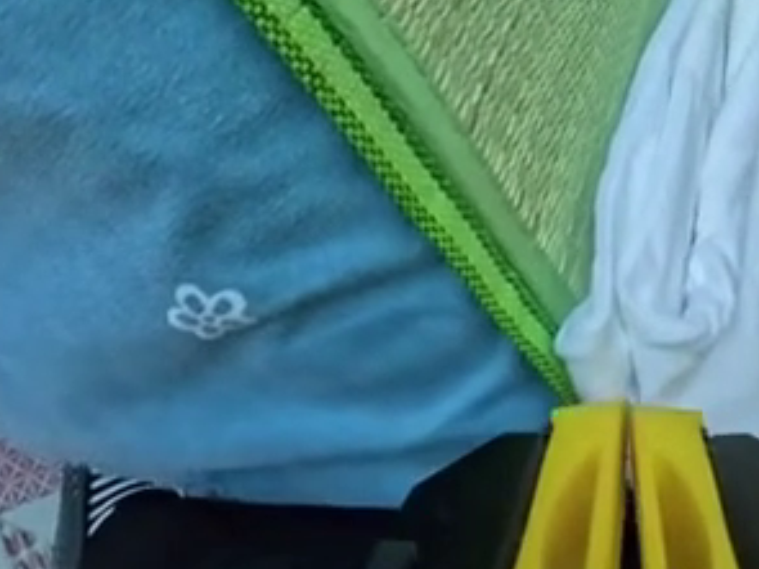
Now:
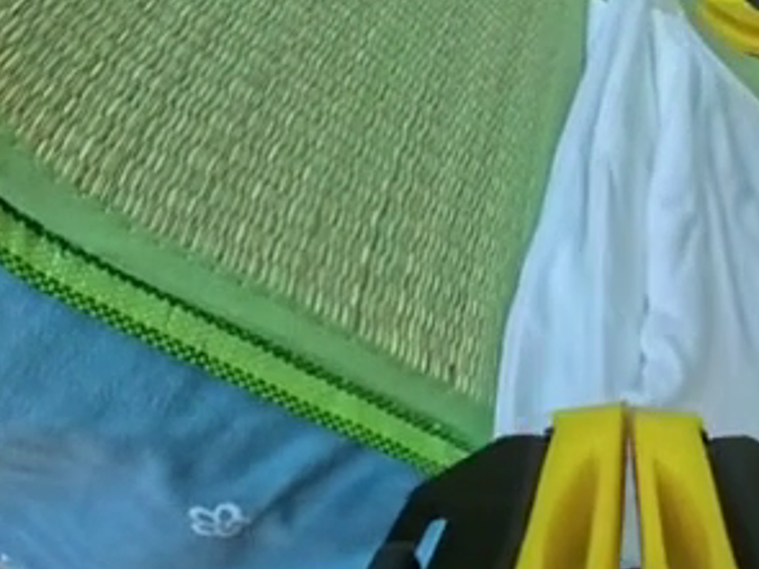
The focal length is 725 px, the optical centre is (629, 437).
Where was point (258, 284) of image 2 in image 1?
[397, 28]
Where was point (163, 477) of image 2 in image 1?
[169, 231]
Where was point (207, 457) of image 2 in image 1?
[238, 221]
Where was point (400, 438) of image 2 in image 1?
[480, 270]
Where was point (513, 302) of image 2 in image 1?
[591, 176]
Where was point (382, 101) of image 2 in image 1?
out of view
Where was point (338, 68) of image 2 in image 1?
out of view
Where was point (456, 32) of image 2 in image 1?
out of view
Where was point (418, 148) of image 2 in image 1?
out of view
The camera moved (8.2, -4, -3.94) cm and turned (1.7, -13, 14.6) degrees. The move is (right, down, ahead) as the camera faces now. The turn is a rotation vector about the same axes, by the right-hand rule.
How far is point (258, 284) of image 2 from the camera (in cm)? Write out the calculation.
Match in image 1: (397, 28)
Lens distortion: too large to triangulate
Depth by eye ≈ 23.4 cm
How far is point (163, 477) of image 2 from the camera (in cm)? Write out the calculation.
Match in image 1: (169, 231)
Lens distortion: too large to triangulate
Depth by eye ≈ 24.8 cm
